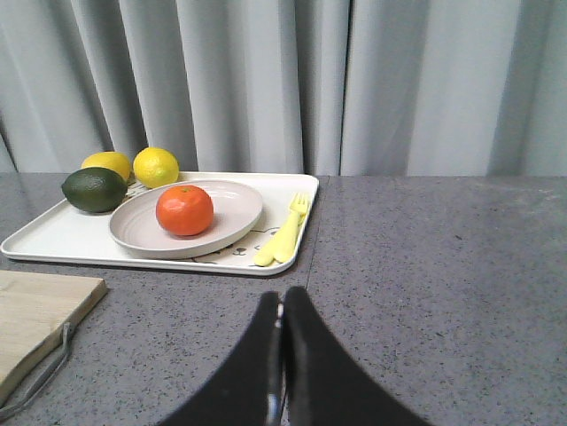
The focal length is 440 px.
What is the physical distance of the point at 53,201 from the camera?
698 millimetres

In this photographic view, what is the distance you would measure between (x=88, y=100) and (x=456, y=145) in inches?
24.40

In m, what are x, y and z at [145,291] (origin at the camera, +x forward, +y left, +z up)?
(0.465, 0.143, -0.094)

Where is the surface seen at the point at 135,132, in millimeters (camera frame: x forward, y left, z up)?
(793, 262, 127)

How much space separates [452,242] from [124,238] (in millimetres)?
404

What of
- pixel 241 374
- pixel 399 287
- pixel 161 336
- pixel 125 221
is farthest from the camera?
pixel 125 221

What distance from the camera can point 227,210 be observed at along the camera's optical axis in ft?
2.038

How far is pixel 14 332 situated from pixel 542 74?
71.2 cm

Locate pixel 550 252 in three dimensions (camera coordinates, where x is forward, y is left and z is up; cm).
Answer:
(48.2, -29.5, -5.4)

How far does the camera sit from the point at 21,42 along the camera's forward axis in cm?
70.4

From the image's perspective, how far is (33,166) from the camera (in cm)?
82.8

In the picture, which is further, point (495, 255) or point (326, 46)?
point (326, 46)

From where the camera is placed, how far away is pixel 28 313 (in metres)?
0.420

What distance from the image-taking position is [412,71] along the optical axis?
64.6cm

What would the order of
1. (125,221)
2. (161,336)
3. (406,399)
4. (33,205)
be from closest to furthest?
(406,399) < (161,336) < (125,221) < (33,205)

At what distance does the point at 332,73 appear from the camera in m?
0.651

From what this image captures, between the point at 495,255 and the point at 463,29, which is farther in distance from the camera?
the point at 463,29

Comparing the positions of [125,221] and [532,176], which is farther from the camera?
[532,176]

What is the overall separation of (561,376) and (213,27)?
0.612 meters

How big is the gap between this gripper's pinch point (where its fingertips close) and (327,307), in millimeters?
316

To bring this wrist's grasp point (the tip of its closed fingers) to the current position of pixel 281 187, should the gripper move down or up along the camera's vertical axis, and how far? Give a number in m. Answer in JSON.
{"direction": "up", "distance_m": 0.055}

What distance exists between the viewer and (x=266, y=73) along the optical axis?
670mm

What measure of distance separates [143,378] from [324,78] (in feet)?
1.570

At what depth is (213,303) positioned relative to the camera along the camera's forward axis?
43.9 cm

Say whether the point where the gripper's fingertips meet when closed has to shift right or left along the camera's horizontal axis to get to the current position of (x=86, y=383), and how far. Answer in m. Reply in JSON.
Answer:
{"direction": "left", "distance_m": 0.161}

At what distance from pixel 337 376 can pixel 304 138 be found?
667 millimetres

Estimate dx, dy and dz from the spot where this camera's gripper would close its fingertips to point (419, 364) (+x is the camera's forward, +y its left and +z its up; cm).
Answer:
(23.7, -10.9, -9.8)
